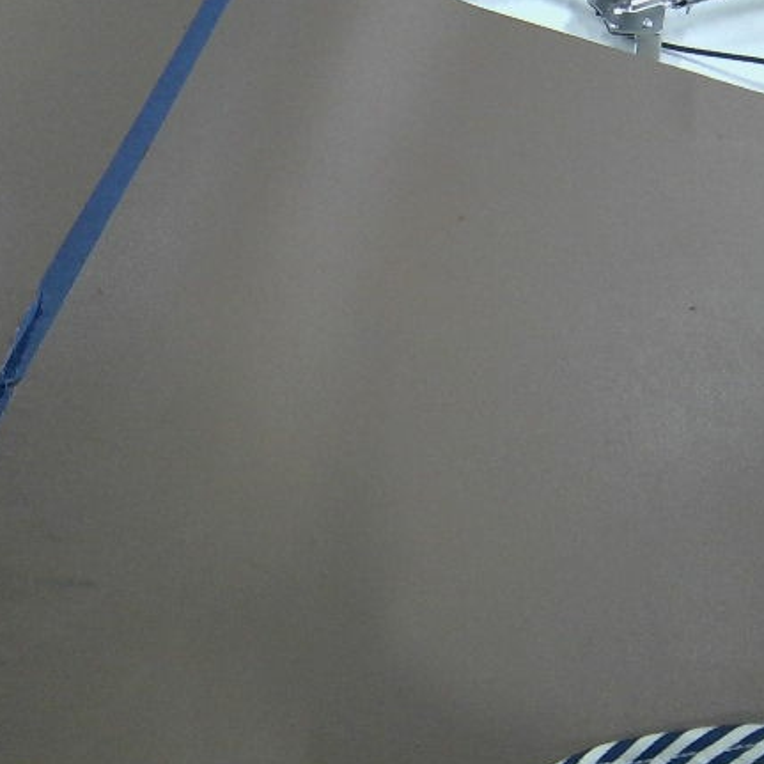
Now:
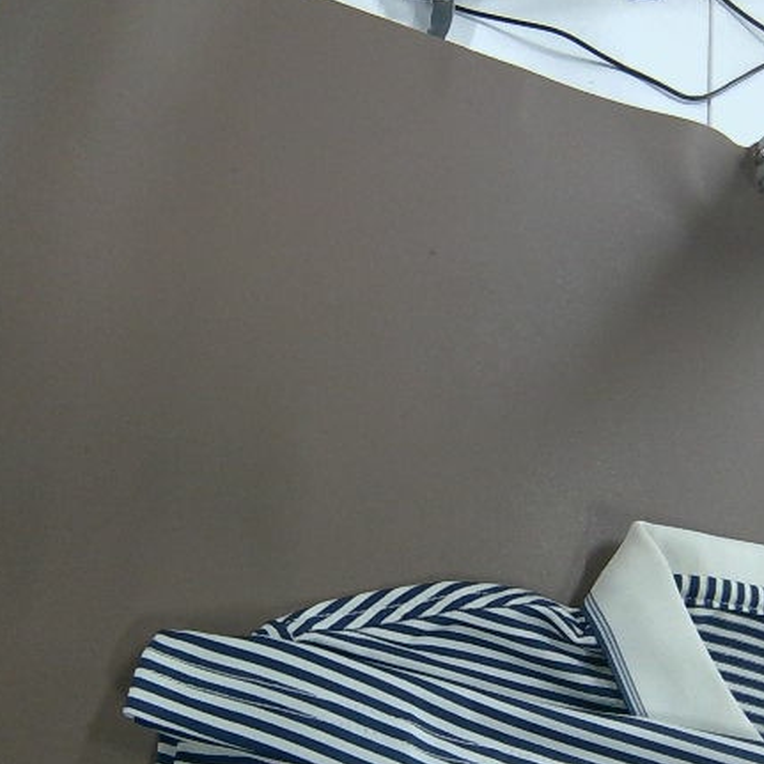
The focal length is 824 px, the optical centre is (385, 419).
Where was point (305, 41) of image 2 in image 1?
[534, 76]
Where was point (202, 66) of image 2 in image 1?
[424, 105]
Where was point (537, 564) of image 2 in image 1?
out of view
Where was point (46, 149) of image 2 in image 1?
[263, 199]
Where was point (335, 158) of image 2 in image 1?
[576, 203]
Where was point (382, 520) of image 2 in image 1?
[663, 639]
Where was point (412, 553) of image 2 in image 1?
[703, 684]
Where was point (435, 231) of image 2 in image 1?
[696, 284]
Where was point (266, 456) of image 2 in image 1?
[520, 555]
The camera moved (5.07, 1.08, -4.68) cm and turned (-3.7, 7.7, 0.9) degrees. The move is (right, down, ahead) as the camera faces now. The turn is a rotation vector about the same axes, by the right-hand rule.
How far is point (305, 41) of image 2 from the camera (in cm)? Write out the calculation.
Match in image 1: (534, 76)
Lens distortion: small
Corrected for the turn = (534, 76) rotated by (3.7, -7.7, -0.9) degrees = (418, 16)
Disparity in x = 418 − 305 = 113 px
Pixels from centre = 418 − 385 = 33 px
Depth = (focal length × move right − pixels from centre × move ahead) ÷ disparity = (824 × 5.07 − 33 × (-4.68)) ÷ 113 = (4177.68 − (-154.44)) ÷ 113 = 4332.12 ÷ 113 = 38.3 cm
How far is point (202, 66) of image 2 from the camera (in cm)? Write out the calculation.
Match in image 1: (424, 105)
Lens distortion: small
Corrected for the turn = (424, 105) rotated by (3.7, -7.7, -0.9) degrees = (307, 42)
Disparity in x = 307 − 202 = 105 px
Pixels from centre = 307 − 385 = -78 px
Depth = (focal length × move right − pixels from centre × move ahead) ÷ disparity = (824 × 5.07 − (-78) × (-4.68)) ÷ 105 = (4177.68 − 365.04) ÷ 105 = 3812.64 ÷ 105 = 36.3 cm
